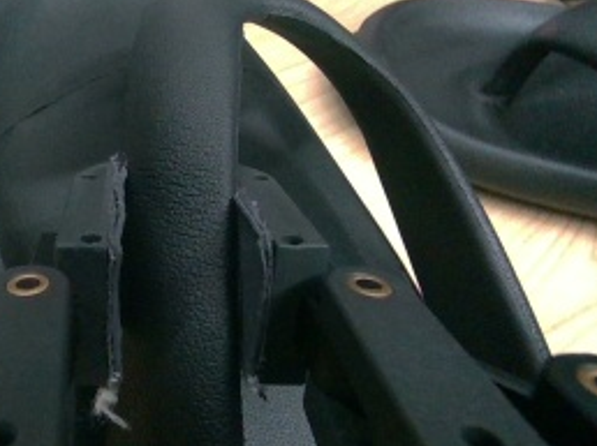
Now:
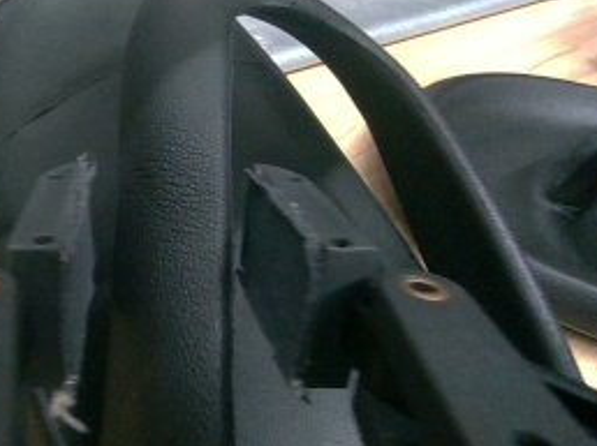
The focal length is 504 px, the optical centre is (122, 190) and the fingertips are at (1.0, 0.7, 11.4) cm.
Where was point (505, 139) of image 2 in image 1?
[446, 49]
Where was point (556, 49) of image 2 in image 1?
out of view
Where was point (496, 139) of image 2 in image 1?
[438, 49]
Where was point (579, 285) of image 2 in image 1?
[508, 155]
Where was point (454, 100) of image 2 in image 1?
[402, 17]
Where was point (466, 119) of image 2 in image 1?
[413, 32]
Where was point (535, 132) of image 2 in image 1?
[473, 43]
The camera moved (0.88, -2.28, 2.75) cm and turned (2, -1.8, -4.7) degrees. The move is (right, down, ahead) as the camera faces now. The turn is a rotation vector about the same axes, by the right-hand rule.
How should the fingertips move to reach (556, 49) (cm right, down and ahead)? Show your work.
In image 1: out of view, so can't triangulate
Depth by eye: about 25.2 cm
Right of the camera: about 21.9 cm
Down from the camera: about -7.1 cm
Offset = (right, down, depth) - fingertips = (21.9, -7.1, 25.2) - (1.0, 0.7, 11.4) = (20.9, -7.8, 13.8) cm
Between the fingers? no
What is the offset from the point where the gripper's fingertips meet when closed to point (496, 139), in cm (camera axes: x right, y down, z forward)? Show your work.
In image 1: (438, 49)
Lens distortion: small
Corrected for the turn = (438, 49) rotated by (-2, 1.8, 4.7) degrees = (468, 92)
Disparity in y = 92 - 139 = -47 px
Pixels from centre = 92 - 190 = -98 px
Depth = (focal length * move down - pixels from centre * move ahead) / disparity = (504 * (-2.28) - (-98) * 2.75) / (-47) = (-1149.12 - (-269.5)) / (-47) = -879.62 / (-47) = 18.7 cm
Right of the camera = (x - centre x) * depth / focal length = (496 - 122) * 18.7 / 504 = 13.9 cm
Down from the camera = (y - centre y) * depth / focal length = (139 - 190) * 18.7 / 504 = -1.9 cm
Offset = (right, down, depth) - fingertips = (13.9, -1.9, 18.7) - (1.0, 0.7, 11.4) = (12.9, -2.6, 7.3) cm
Between the fingers? no
